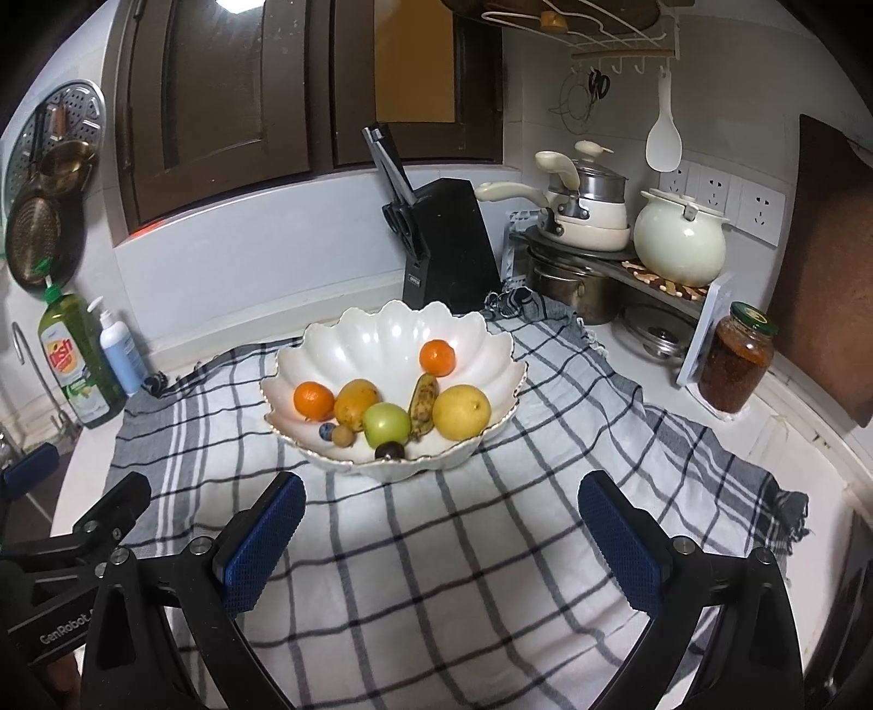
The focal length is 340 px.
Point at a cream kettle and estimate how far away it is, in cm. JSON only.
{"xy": [677, 235], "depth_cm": 36.0}
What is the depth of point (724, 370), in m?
0.344
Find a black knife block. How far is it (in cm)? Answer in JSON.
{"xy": [456, 267], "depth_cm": 51.7}
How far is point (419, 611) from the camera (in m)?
0.210
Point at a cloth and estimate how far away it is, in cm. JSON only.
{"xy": [459, 587], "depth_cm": 22.6}
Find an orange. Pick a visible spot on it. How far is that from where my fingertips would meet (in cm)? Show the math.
Where the fingertips would meet: at (443, 468), depth: about 12.9 cm
Orange: at (437, 356), depth: about 40.9 cm
Ahead = object depth - fingertip depth = 40.9 - 12.9 = 28.0 cm
Right of the fingertips: about -0.5 cm
Down from the fingertips: about -6.0 cm
Total distance = sqrt(ahead^2 + right^2 + down^2) = sqrt(28.0^2 + (-0.5)^2 + (-6.0)^2) = 28.6 cm
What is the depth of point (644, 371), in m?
0.453
